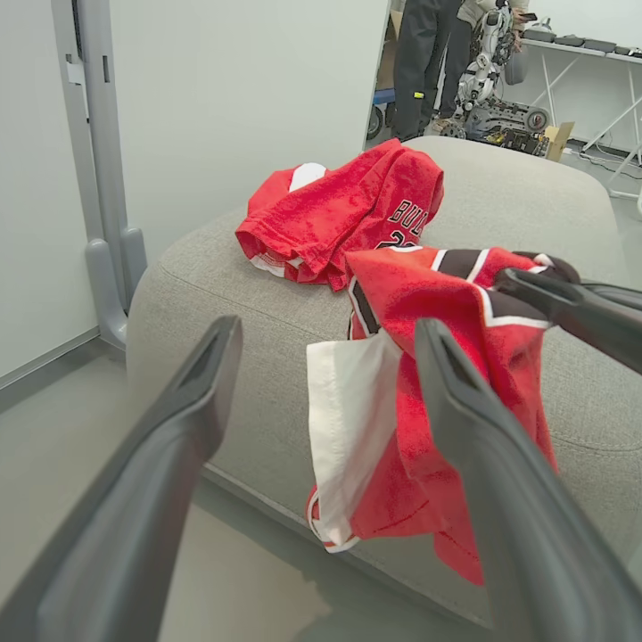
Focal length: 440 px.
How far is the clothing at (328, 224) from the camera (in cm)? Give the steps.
Actual size ~ 19.8 cm
Endpoints: (243, 248), (442, 194)
Size in the image = sqrt((442 - 243)**2 + (248 - 194)**2) = 206 px
Distance from the camera = focal length * actual size / size in the image = 440 * 19.8 / 206 = 42.3 cm
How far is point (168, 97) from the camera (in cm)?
70.8
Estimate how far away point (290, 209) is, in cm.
41.9
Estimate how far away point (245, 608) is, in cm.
48.2
